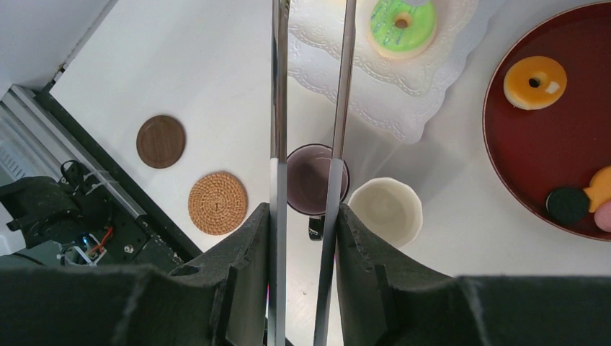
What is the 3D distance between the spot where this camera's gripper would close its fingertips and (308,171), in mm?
263

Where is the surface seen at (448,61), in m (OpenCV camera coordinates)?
(0.196, -0.156, 0.432)

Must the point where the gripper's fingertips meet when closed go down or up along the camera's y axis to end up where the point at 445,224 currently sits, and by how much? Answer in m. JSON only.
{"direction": "down", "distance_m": 0.055}

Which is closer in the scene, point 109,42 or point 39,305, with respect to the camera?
point 39,305

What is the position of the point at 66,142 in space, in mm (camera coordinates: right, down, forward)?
(-437, -56, 556)

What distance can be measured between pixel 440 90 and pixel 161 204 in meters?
0.469

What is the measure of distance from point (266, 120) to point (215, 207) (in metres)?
0.160

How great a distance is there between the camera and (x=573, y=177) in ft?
1.330

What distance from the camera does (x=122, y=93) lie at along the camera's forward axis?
54.2 centimetres

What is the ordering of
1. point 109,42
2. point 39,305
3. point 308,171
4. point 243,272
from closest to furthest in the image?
1. point 39,305
2. point 243,272
3. point 308,171
4. point 109,42

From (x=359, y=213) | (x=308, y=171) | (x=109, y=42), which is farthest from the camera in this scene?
(x=109, y=42)

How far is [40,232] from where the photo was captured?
0.403 metres

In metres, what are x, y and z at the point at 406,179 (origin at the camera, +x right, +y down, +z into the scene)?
(0.142, 0.010, 0.448)

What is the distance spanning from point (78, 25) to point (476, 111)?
73.4 cm

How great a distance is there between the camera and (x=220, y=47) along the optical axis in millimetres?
513

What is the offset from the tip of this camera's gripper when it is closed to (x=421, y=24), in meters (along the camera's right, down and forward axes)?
(0.112, -0.163, 0.153)

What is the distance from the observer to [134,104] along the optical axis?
536mm

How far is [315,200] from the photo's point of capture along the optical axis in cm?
41.2

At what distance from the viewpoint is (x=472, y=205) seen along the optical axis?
0.430m

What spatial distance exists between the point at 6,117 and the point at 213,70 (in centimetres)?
42.5

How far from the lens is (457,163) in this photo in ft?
1.431

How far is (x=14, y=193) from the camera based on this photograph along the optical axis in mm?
395

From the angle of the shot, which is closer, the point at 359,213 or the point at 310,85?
the point at 359,213

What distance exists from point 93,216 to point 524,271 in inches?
25.08

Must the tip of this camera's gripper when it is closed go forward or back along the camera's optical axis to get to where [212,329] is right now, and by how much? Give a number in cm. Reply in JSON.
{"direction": "back", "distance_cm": 9.2}

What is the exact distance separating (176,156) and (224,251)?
0.468 meters
